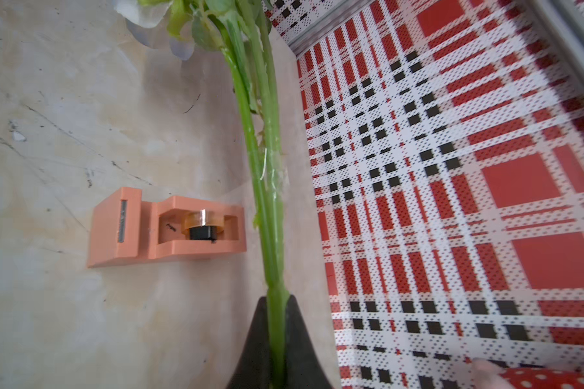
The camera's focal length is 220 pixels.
<question>Tell me the gap between the fingertips and the tape dispenser located at 163,231. (in m) A rough figure will do. Tell me briefly.</question>
<answer>0.14 metres, roughly.</answer>
